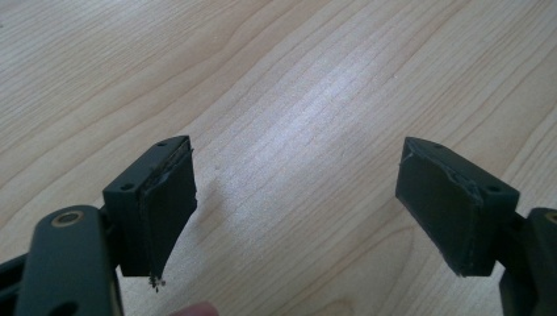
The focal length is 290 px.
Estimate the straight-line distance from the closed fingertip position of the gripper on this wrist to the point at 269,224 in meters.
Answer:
0.035

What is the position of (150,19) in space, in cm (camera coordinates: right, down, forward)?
(-6.8, -7.3, 15.0)

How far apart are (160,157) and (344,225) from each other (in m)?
0.077

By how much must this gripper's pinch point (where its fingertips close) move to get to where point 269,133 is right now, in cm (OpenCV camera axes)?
(-0.9, -0.7, 2.3)

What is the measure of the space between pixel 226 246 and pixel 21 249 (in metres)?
0.082

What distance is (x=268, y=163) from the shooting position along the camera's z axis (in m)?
0.127

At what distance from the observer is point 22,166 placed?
123 mm

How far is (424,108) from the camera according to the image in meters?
0.137

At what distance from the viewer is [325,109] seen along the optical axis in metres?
0.136

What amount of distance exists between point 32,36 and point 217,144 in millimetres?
113

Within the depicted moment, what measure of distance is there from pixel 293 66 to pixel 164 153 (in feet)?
0.275

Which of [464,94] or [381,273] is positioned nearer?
[381,273]

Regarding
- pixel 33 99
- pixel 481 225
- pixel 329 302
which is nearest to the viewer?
pixel 481 225

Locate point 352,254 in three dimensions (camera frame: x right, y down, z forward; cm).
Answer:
(3.0, 3.9, 11.6)

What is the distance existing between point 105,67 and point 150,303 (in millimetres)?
111

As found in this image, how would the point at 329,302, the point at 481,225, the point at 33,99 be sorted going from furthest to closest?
the point at 33,99, the point at 329,302, the point at 481,225

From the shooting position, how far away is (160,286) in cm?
11.0

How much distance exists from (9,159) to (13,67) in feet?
0.158

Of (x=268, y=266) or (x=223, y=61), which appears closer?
(x=268, y=266)

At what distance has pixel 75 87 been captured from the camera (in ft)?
0.446

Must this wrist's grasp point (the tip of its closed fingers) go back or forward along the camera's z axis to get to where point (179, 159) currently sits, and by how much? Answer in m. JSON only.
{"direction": "back", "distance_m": 0.018}

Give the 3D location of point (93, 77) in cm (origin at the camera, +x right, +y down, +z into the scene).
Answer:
(-9.0, -4.0, 13.8)

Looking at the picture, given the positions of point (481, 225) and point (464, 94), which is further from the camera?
point (464, 94)

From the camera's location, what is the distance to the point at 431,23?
0.154m

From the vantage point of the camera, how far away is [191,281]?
111 millimetres

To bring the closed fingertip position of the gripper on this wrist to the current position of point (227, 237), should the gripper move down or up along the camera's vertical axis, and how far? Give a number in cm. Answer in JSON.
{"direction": "down", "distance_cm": 3.7}

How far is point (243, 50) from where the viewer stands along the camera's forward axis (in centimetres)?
14.5
